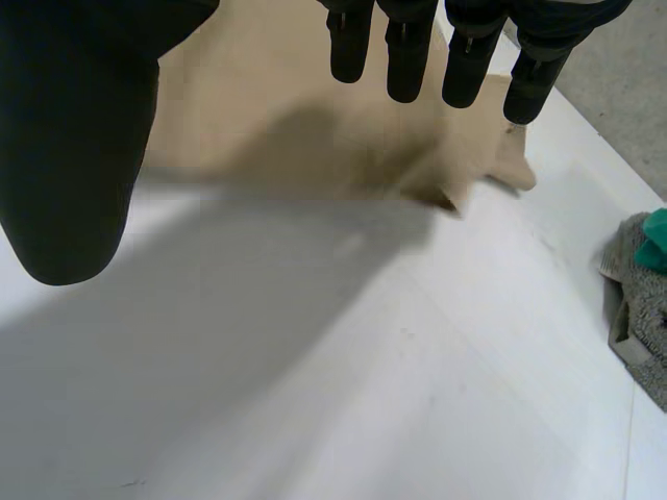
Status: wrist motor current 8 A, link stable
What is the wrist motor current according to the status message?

The wrist motor current is 8 A.

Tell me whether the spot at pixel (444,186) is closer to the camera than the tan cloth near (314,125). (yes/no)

No.

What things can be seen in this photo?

There are black robot fingers, a tan cloth-like sheet, a grey fuzzy cloth and a teal item on a white surface.

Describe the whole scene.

A robot hand with black fingers is held over a white surface, casting a shadow on it. A tan piece of what looks like cloth lies under the fingers, with a crumpled corner. At the right edge there is a fuzzy grey cloth with something teal on it, and a grey floor shows at the top right.

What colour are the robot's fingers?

The robot's fingers are black.

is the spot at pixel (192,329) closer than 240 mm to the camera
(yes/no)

Yes.

